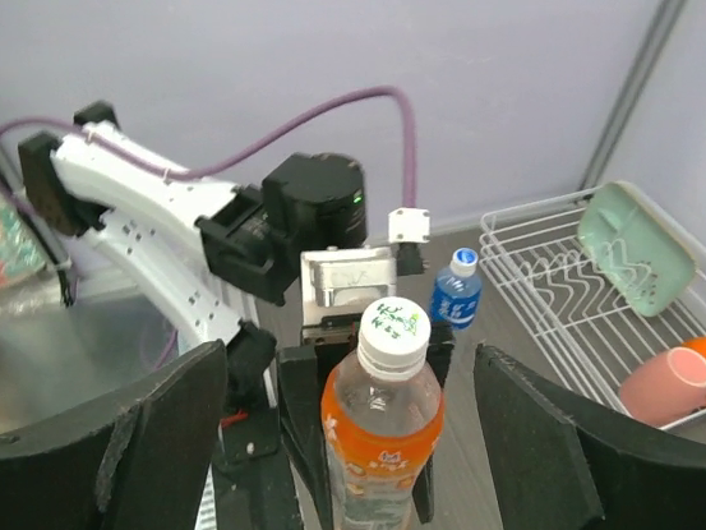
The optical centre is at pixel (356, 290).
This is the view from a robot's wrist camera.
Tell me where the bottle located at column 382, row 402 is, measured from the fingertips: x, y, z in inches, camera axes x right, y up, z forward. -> (0.6, -1.2, 2.8)
